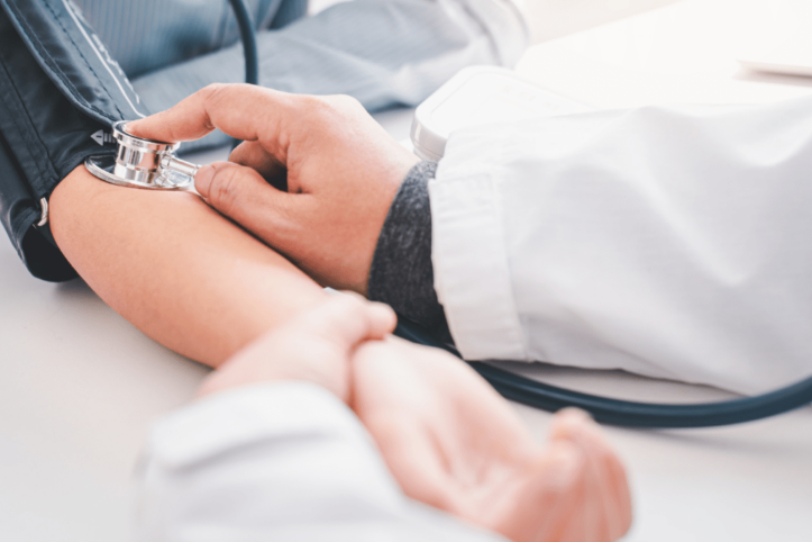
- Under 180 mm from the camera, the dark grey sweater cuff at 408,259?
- No
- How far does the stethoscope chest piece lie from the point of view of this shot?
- The distance from the camera to the stethoscope chest piece comes out to 430 mm.
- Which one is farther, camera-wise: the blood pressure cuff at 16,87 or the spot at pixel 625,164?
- Comparing the blood pressure cuff at 16,87 with the spot at pixel 625,164, the object at greater depth is the blood pressure cuff at 16,87.
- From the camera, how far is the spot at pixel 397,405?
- The spot at pixel 397,405 appears at a camera distance of 281 mm.
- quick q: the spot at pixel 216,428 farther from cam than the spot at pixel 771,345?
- No
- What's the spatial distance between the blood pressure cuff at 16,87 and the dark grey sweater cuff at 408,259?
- The straight-line distance between the blood pressure cuff at 16,87 and the dark grey sweater cuff at 408,259 is 223 mm.
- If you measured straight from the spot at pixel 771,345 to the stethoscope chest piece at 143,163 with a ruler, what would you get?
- The spot at pixel 771,345 and the stethoscope chest piece at 143,163 are 285 mm apart.
